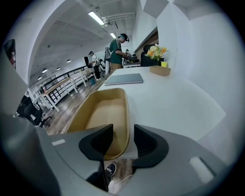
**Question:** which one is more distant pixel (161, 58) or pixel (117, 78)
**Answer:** Pixel (161, 58)

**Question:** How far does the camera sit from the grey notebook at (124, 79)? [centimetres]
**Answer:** 33.6 centimeters

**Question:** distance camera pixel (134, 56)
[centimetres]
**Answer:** 396.3 centimeters

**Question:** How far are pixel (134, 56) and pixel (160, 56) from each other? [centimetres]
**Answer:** 456.9 centimeters

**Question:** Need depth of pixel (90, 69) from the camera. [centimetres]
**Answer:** 282.4 centimeters

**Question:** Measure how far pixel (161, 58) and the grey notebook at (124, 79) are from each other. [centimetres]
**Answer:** 54.6 centimeters

